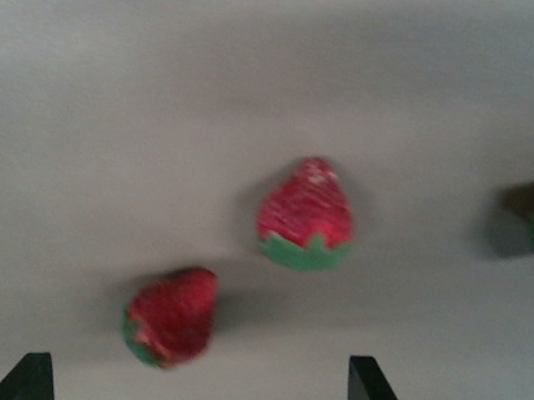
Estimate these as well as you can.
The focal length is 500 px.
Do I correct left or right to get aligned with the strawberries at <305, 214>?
right
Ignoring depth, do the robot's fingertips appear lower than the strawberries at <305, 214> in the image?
yes
